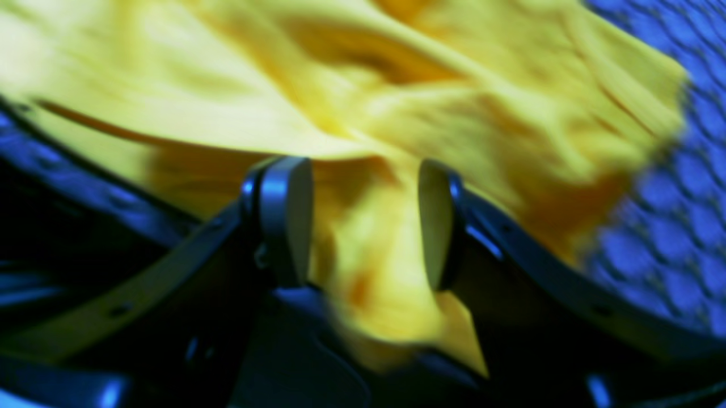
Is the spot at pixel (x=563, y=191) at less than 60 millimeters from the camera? nope
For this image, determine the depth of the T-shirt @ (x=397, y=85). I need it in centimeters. roughly 13.6 centimeters
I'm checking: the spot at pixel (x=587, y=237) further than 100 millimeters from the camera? yep
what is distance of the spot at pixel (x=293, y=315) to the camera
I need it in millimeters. roughly 143 millimeters
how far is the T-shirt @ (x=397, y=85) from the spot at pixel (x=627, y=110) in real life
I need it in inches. roughly 4.5 inches
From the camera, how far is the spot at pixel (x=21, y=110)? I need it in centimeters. roughly 13.4 centimeters
